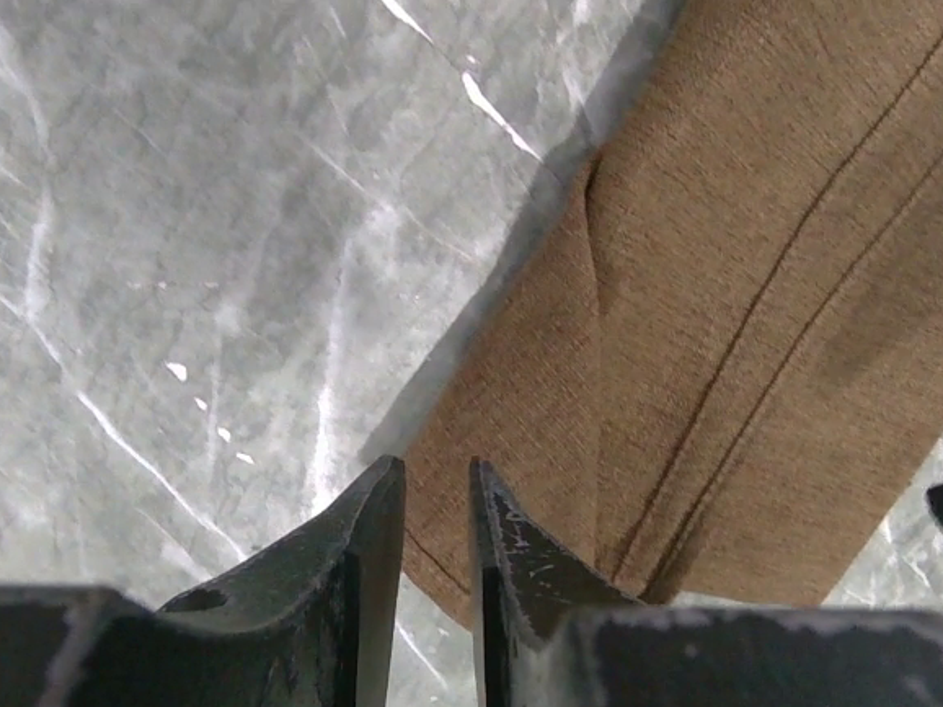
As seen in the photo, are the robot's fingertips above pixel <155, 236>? No.
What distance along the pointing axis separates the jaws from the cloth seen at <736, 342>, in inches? 2.3in.
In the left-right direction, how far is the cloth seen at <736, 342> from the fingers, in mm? Right by 84mm.
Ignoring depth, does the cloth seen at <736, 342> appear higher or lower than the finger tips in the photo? Higher.
